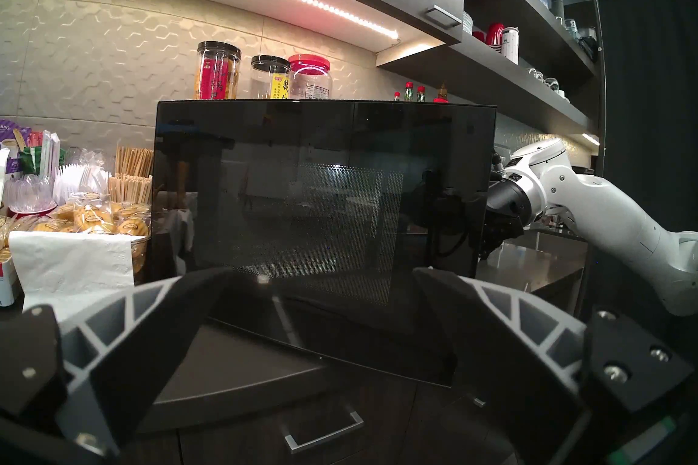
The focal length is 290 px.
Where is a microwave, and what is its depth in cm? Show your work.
Position in the image: (321, 199)
Endpoints: (301, 349), (328, 100)
Size in the image = √((328 - 301)² + (349 - 100)²) = 250 px
Actual size ≈ 29.7 cm
Distance = focal length × actual size / size in the image = 290 × 29.7 / 250 = 34.5 cm
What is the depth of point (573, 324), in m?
0.061
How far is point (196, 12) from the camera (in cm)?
73.8
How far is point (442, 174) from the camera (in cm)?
29.2
